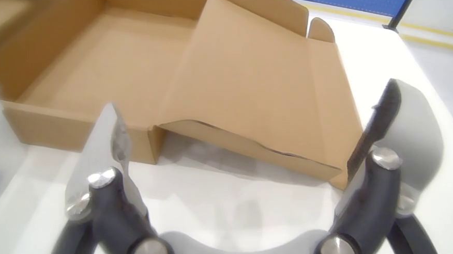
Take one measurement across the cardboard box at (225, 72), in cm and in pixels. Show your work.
Physical size ≈ 49.3 cm
Endpoints: (5, 42), (349, 89)
Apparent size = sqrt((349 - 5)^2 + (89 - 42)^2) = 347 px
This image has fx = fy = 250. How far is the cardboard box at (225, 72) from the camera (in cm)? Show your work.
Distance = focal length * physical size / apparent size = 250 * 49.3 / 347 = 35.5 cm
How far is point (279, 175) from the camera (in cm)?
29.4
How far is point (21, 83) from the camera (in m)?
0.317
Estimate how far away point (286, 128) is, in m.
0.309
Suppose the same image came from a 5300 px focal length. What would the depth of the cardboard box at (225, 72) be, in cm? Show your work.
Distance = focal length * physical size / apparent size = 5300 * 49.3 / 347 = 753.0 cm
